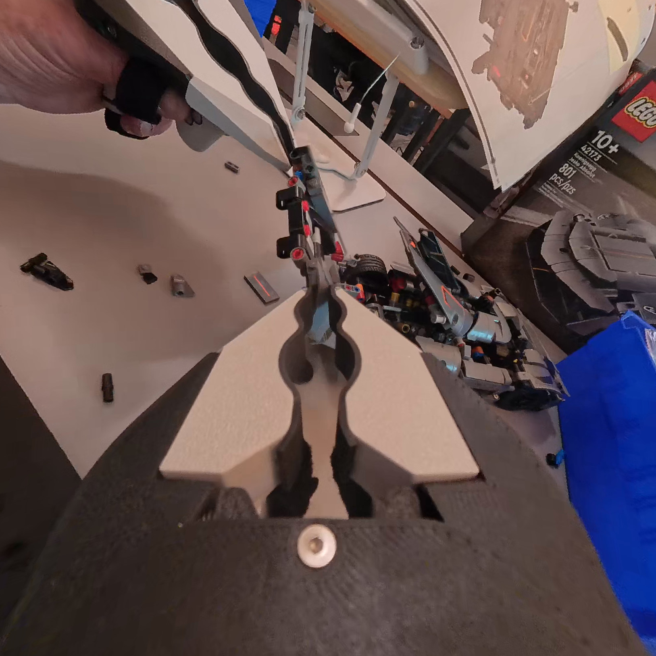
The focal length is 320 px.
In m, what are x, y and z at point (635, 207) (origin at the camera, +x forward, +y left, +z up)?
(0.369, -0.343, 0.135)

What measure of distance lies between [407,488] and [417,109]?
8.832 ft

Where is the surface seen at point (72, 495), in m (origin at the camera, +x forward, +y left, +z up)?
(0.142, 0.113, -0.073)

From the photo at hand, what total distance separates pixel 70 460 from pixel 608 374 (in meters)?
0.448

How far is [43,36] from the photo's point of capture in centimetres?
16.1

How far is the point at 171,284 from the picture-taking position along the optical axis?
24.0 centimetres

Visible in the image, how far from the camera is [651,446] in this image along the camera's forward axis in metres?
0.260

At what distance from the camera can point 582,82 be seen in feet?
1.037

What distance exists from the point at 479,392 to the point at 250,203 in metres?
0.295

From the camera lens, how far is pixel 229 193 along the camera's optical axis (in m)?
0.336

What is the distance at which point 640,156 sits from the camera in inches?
13.80

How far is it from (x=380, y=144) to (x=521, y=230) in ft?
1.143

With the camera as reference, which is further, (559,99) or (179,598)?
(559,99)

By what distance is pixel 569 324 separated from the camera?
0.454 meters

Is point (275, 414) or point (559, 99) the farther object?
point (559, 99)

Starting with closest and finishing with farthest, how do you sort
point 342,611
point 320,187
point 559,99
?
point 342,611, point 320,187, point 559,99

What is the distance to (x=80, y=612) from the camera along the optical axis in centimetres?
4.3

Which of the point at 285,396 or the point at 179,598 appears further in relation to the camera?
the point at 285,396

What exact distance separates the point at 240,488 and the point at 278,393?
0.082ft

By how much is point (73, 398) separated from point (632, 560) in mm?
368

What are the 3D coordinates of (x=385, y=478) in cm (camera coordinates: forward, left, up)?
(6.9, -1.2, -3.1)

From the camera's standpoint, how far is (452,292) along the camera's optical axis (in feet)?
0.816

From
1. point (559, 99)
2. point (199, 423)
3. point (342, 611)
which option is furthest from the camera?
point (559, 99)
